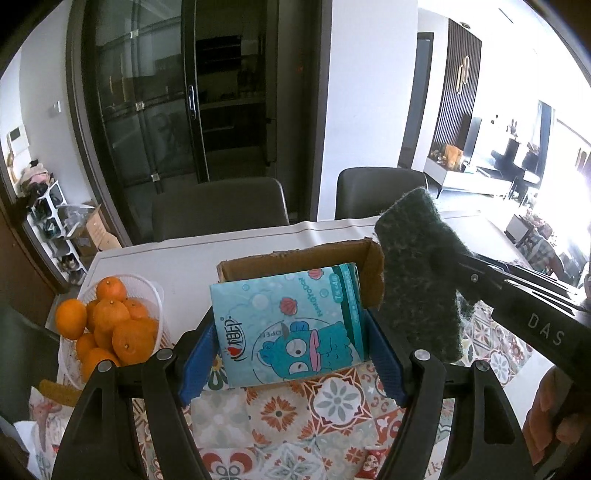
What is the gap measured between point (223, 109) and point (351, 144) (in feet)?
6.929

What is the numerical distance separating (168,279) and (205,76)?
115.61 inches

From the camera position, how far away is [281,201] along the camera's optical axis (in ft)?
1.908

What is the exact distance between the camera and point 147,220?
1469 mm

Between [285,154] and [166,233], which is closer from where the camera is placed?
[166,233]

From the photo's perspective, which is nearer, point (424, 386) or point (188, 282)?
point (424, 386)

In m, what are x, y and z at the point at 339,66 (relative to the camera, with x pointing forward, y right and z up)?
(0.942, 0.262, 1.034)

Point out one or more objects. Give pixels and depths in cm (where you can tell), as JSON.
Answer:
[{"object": "light blue tissue pack", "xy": [288, 325], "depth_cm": 9.7}, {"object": "small red wrapped sweet", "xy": [371, 463]}, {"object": "patterned tablecloth", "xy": [325, 414], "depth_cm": 28.0}, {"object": "open cardboard box", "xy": [371, 273], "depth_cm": 35.6}, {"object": "cloth", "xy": [417, 273], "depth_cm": 13.9}, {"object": "bag", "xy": [41, 417]}]

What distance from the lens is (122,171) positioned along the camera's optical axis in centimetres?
115.7

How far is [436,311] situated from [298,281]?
95mm

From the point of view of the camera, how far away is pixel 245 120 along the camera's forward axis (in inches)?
104.62

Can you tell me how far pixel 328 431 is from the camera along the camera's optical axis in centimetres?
25.8

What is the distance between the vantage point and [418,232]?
14.4cm

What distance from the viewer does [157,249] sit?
52.7cm

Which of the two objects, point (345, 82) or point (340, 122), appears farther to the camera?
point (340, 122)

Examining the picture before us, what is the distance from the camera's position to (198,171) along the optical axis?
131.3cm

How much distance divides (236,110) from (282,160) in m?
1.697

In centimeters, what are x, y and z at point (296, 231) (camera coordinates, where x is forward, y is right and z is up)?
(58.9, 0.8, 5.1)
